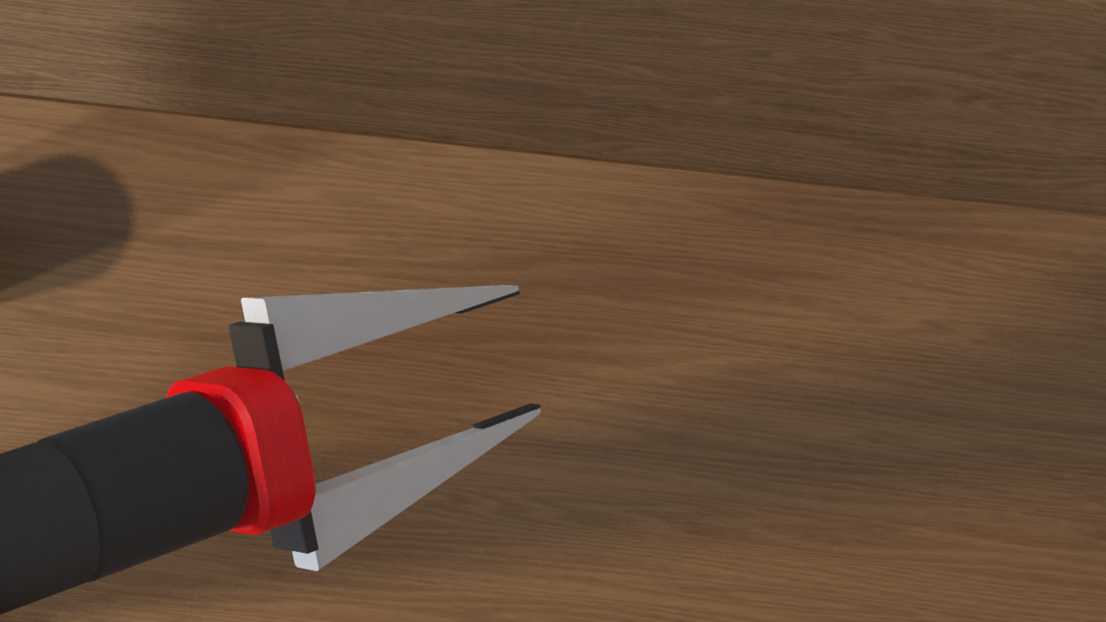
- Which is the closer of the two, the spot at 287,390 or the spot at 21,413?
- The spot at 287,390
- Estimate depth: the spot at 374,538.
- Approximately 1.38 metres
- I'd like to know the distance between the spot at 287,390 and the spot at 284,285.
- Approximately 0.47 metres
